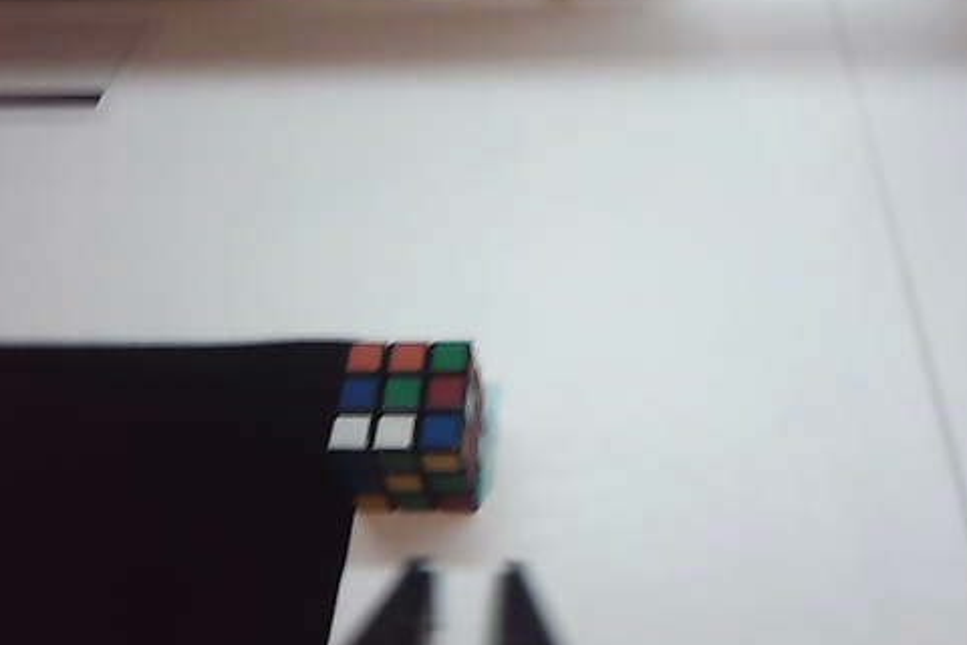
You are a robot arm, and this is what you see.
Question: How far across, left or right, is the cube at (409,428) from the jaws? Tell me briefly.
Answer: Looks like 0.059 m to the left.

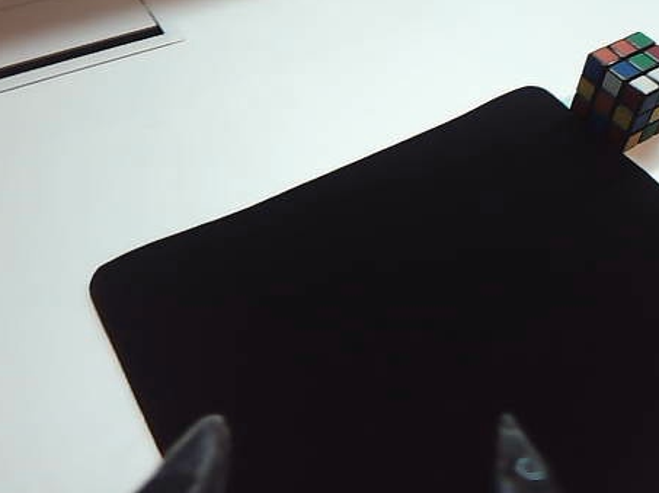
Question: How far across, left or right, is the cube at (632,90) from the jaws? Tell me briefly.
Answer: Looks like 0.155 m to the right.

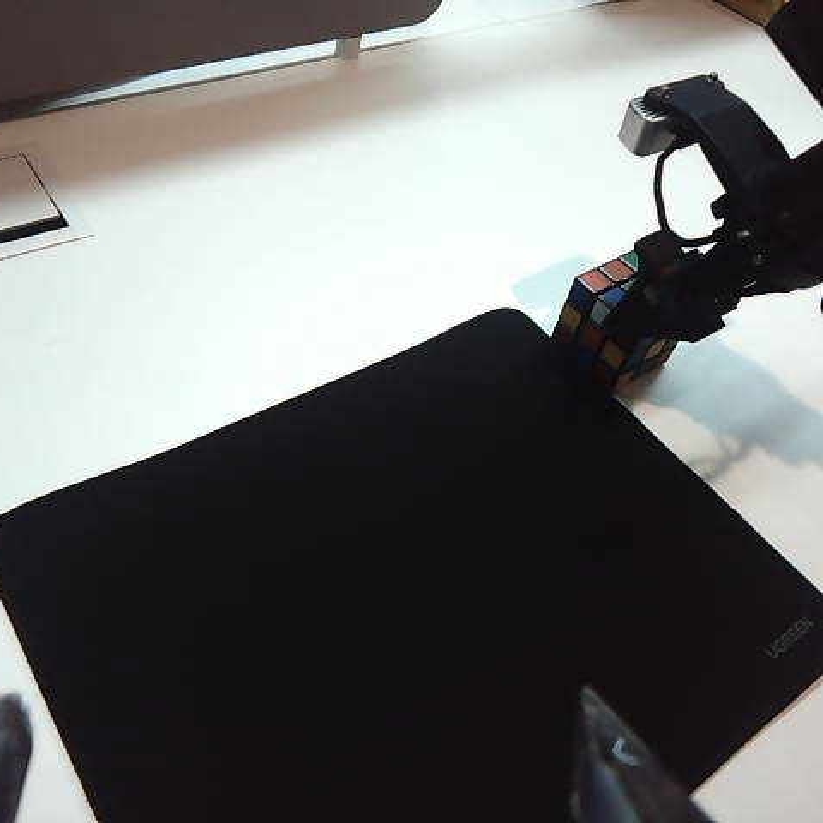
Question: How far across, left or right, is the cube at (612,318) from the jaws? Tell me briefly.
Answer: Looks like 0.153 m to the right.

